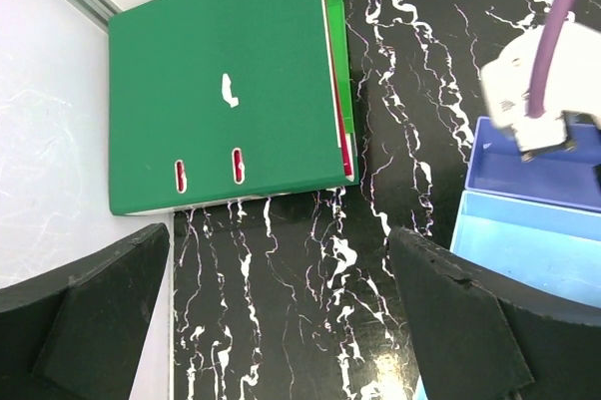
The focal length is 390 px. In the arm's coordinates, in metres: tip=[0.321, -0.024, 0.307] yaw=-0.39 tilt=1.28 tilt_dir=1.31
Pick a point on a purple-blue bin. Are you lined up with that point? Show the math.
Purple-blue bin: at (559, 178)
Spot straight below the gripper: (396, 299)
Gap right in the image ~ 0.168 m
Gap up in the image ~ 0.108 m
Image right, in the arm's axes = (cos(yaw), sin(yaw)) = (cos(-0.39), sin(-0.39)) = (0.925, -0.380)
Image up, in the arm's axes = (-sin(yaw), cos(yaw)) = (0.380, 0.925)
Move = gap right * image right + gap up * image up = 0.168 * (0.925, -0.380) + 0.108 * (0.380, 0.925) = (0.196, 0.036) m
Target = tip + move = (0.321, -0.024) + (0.196, 0.036) = (0.517, 0.012) m
Length of the move = sqrt(0.196**2 + 0.036**2) = 0.199 m
Lined up (within 0.02 m)? 0.199 >= 0.02, so no
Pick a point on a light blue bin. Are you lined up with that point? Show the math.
Light blue bin: at (544, 246)
Spot straight below the gripper: (396, 299)
Gap right in the image ~ 0.141 m
Gap up in the image ~ 0.043 m
Image right, in the arm's axes = (cos(yaw), sin(yaw)) = (cos(-0.39), sin(-0.39)) = (0.925, -0.380)
Image up, in the arm's axes = (-sin(yaw), cos(yaw)) = (0.380, 0.925)
Move = gap right * image right + gap up * image up = 0.141 * (0.925, -0.380) + 0.043 * (0.380, 0.925) = (0.147, -0.014) m
Target = tip + move = (0.321, -0.024) + (0.147, -0.014) = (0.468, -0.038) m
Length of the move = sqrt(0.147**2 + (-0.014)**2) = 0.148 m
Lined up (within 0.02 m)? 0.148 >= 0.02, so no
